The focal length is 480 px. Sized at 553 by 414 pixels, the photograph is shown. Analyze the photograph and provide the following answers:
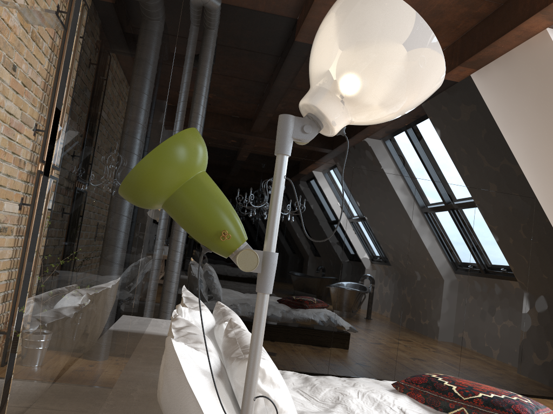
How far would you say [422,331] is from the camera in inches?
184

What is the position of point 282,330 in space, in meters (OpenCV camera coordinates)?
(0.06, 1.15, 4.44)

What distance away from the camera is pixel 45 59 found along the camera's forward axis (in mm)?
3492

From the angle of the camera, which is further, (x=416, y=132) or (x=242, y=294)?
(x=416, y=132)

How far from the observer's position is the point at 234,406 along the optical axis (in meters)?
1.39

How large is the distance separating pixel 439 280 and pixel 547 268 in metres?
1.20

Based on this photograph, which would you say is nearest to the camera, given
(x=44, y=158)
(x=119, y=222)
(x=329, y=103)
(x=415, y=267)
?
(x=329, y=103)

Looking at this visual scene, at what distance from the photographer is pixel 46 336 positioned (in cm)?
80

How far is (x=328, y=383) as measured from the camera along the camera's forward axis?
2.55m

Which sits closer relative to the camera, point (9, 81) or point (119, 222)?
point (119, 222)

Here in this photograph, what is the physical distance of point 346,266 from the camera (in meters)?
4.59

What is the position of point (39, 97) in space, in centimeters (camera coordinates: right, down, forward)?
(-173, -80, 350)

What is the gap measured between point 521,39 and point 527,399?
9.42 feet

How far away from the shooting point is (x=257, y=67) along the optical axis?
459cm

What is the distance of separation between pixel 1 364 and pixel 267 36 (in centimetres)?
354

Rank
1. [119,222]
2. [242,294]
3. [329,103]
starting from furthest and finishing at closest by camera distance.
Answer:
[242,294], [119,222], [329,103]

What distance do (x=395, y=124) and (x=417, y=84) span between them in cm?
408

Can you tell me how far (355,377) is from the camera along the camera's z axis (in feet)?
14.9

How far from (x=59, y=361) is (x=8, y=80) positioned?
259 centimetres

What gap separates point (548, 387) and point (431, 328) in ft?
4.63

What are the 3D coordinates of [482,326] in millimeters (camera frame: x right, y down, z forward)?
(2055, 1193, 4778)

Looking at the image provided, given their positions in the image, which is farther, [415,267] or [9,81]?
[415,267]

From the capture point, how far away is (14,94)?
10.0 ft
